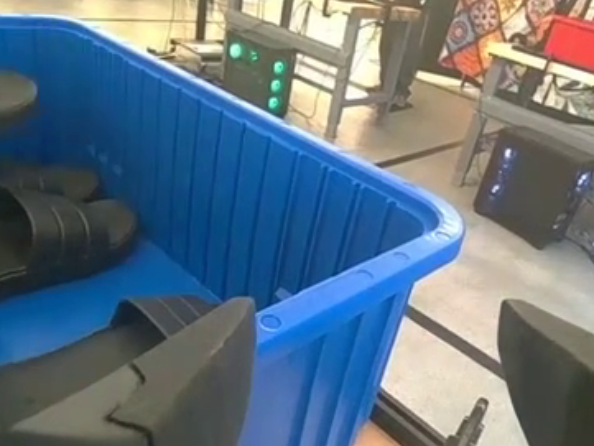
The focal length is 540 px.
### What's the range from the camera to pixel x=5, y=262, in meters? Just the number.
0.496

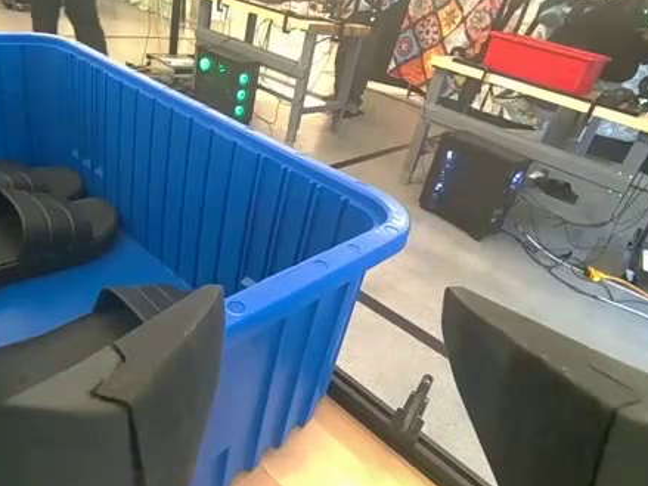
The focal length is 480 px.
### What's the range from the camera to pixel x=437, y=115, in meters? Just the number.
3.095

